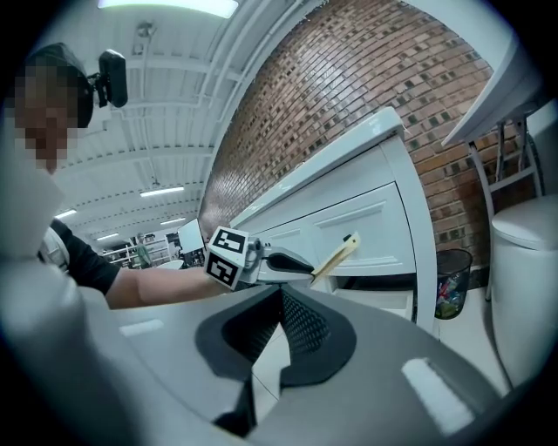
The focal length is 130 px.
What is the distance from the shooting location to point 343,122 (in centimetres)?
62.4

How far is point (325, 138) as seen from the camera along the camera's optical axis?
0.74 meters

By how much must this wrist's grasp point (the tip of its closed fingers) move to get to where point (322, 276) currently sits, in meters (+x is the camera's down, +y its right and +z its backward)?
(0.049, 0.084, -0.119)

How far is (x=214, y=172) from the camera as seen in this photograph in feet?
8.49

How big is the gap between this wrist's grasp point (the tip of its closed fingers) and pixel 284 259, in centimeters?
15.9

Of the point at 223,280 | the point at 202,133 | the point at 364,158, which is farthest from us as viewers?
the point at 202,133

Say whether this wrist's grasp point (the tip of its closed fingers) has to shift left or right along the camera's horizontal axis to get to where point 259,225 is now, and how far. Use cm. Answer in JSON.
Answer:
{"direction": "left", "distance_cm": 10.2}

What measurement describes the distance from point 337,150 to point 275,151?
0.97 metres

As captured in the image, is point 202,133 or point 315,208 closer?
point 315,208

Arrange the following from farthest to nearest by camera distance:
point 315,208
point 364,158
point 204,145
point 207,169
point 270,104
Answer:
point 207,169, point 204,145, point 270,104, point 315,208, point 364,158

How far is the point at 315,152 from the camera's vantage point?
82.5cm

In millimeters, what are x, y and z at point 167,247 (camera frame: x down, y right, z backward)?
(814, -3411, -3249)

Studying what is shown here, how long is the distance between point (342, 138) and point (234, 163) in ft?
5.96

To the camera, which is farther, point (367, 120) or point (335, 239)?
point (335, 239)

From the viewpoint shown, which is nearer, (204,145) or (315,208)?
(315,208)

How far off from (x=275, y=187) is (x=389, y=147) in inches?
14.40

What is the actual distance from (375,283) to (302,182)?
456 millimetres

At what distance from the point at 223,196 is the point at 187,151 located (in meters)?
1.21

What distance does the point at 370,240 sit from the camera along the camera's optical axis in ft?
0.97

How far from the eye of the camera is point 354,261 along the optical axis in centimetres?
33.6

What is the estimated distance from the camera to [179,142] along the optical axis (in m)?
1.89

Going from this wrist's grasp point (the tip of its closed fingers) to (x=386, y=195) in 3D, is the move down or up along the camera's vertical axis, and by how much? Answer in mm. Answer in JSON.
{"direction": "up", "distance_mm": 110}

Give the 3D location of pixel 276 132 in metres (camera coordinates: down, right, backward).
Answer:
(-0.785, -0.030, -1.041)

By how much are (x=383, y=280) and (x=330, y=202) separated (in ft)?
1.13

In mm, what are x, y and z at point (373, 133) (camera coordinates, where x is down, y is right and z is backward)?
(-183, 195, -211)

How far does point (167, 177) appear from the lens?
2.55 metres

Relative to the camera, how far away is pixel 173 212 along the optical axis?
342.3cm
